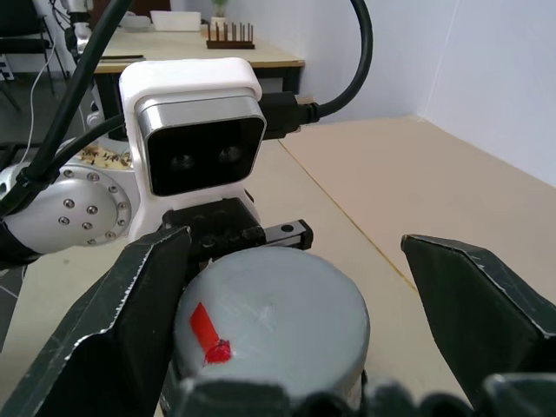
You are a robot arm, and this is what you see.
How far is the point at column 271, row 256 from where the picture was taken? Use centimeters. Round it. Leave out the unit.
10
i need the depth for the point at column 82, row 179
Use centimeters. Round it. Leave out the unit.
16
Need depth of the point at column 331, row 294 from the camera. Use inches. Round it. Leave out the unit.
4
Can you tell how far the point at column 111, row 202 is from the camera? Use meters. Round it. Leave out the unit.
0.17
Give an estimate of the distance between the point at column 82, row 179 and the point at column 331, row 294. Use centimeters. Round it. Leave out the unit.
13
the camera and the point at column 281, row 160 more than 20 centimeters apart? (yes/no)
Yes.
